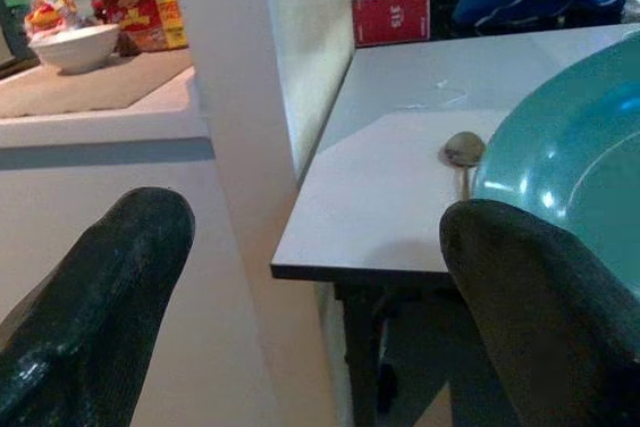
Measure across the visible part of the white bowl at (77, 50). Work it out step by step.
Real span ≈ 13.0 cm
Edge pixels: (39, 59), (115, 43)
Span in the image = √((115 − 39)² + (59 − 43)²) = 78 px
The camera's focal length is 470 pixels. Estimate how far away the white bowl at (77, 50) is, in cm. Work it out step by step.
Depth = focal length × real span ÷ span in the image = 470 × 13.0 ÷ 78 = 78.3 cm
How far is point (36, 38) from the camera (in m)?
0.913
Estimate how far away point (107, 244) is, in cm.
7.3
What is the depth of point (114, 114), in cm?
53.2
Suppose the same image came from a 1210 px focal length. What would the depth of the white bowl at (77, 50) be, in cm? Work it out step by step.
Depth = focal length × real span ÷ span in the image = 1210 × 13.0 ÷ 78 = 201.7 cm
